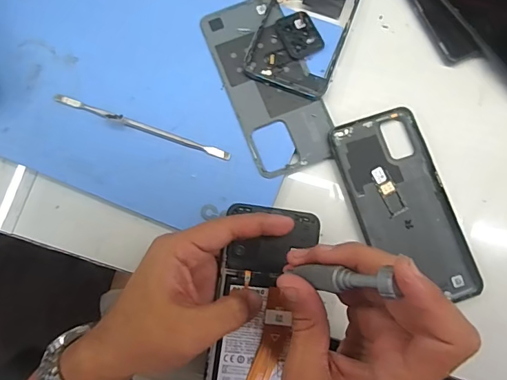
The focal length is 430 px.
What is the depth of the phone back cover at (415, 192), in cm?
35.1
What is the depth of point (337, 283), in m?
0.240
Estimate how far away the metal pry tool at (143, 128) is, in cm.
35.9
